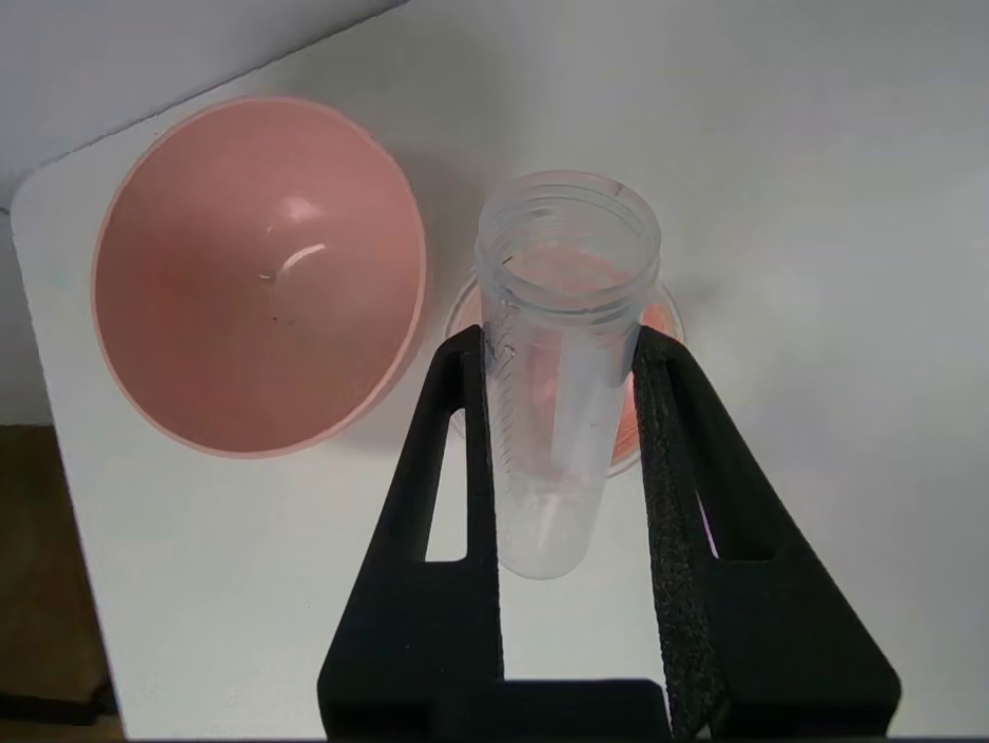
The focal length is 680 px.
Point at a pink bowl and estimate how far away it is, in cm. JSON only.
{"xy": [260, 254], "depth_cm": 34.3}
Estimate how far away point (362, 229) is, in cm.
33.5
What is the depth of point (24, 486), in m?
1.284
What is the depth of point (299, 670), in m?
0.344
